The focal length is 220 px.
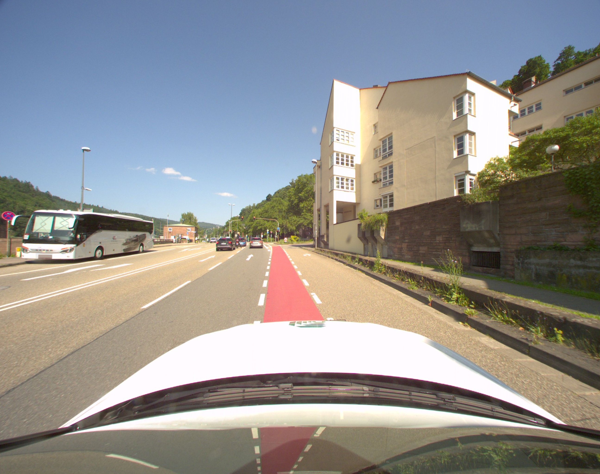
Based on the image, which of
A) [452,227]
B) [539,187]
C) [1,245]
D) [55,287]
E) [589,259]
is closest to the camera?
[589,259]

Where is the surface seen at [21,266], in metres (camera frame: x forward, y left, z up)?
(13.17, 16.58, -1.77)

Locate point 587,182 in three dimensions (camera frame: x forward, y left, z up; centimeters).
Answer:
(568, -717, 131)

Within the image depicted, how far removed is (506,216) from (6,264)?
2420 cm

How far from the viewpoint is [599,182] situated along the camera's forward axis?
5515 mm

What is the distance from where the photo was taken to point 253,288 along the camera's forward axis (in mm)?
6827

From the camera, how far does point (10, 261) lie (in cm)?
1402

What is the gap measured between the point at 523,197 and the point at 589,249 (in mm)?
2157

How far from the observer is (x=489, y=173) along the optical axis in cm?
1438

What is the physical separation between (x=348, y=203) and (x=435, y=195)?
11.2 m

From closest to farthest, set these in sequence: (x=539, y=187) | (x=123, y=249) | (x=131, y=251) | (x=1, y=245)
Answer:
(x=539, y=187), (x=1, y=245), (x=123, y=249), (x=131, y=251)

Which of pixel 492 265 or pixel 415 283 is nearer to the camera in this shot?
pixel 415 283

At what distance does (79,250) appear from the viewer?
14.8 meters

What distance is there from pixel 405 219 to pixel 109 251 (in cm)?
2204

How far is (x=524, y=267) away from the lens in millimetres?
6488

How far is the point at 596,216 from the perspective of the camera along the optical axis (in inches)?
218

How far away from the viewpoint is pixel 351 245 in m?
19.8

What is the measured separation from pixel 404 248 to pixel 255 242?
21.8m

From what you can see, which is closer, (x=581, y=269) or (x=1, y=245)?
(x=581, y=269)

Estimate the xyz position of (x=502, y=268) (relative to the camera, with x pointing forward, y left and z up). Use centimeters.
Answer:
(771, -680, -112)

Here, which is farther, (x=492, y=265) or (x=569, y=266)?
(x=492, y=265)

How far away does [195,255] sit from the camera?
68.1 ft

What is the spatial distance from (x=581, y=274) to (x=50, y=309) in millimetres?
12344
